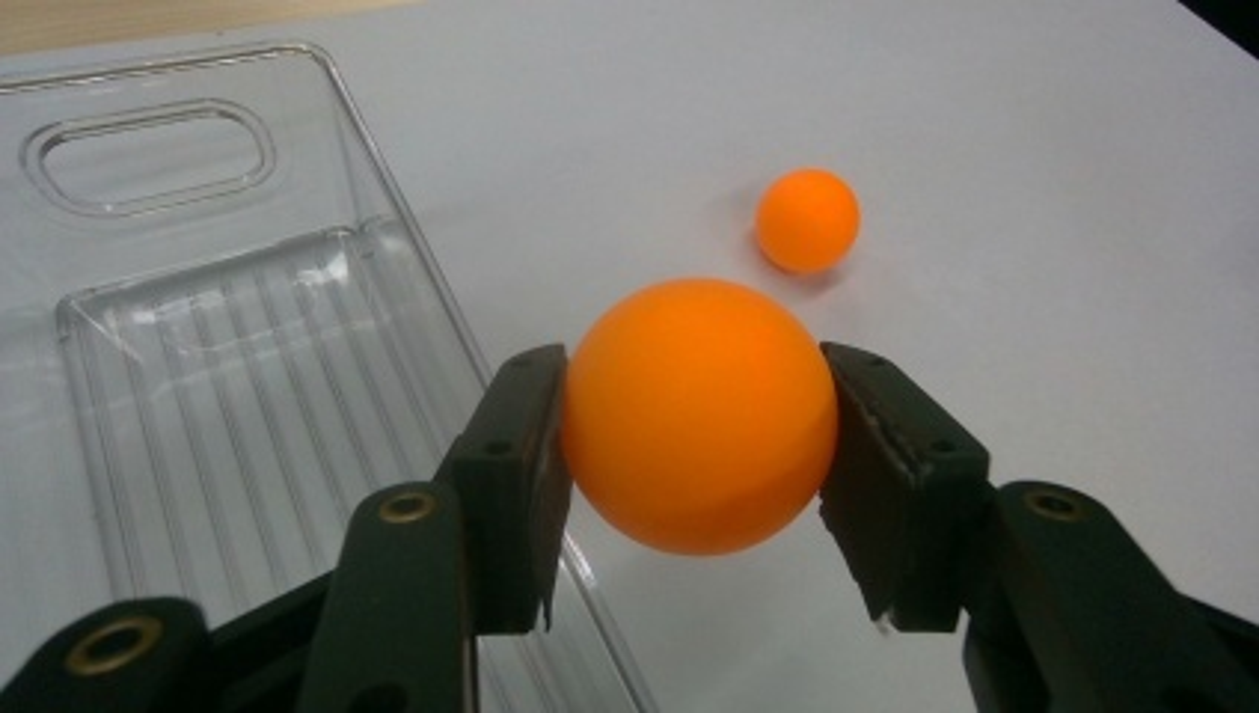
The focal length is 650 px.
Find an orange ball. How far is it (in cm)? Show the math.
Position in the image: (812, 212)
Opposite edges: (758, 221), (859, 221)
Apparent span = 859 - 758 = 101 px
Actual span ~ 3.8 cm
Depth = focal length * actual span / apparent span = 650 * 3.8 / 101 = 24.5 cm
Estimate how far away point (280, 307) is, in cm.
21.3
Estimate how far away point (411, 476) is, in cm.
19.5
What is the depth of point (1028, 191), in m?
0.322
